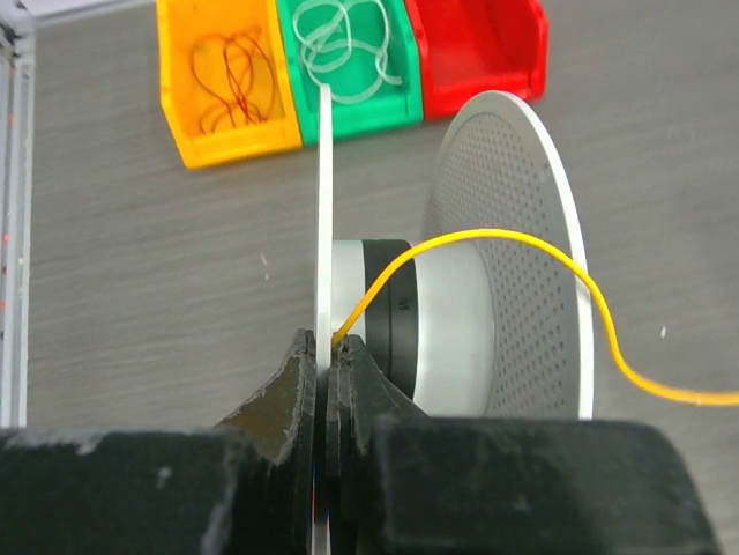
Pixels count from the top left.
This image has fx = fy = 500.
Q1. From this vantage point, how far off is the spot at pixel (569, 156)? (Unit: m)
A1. Approximately 0.509 meters.

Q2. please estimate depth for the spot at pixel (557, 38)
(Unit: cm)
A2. Approximately 55.5 centimeters.

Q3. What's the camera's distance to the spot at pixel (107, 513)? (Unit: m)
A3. Approximately 0.029 meters.

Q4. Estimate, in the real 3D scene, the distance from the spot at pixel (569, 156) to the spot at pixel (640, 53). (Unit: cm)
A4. Approximately 15.1 centimeters.

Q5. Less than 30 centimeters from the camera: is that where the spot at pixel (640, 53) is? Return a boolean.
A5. False

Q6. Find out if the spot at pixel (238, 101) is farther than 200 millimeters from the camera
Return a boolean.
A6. True

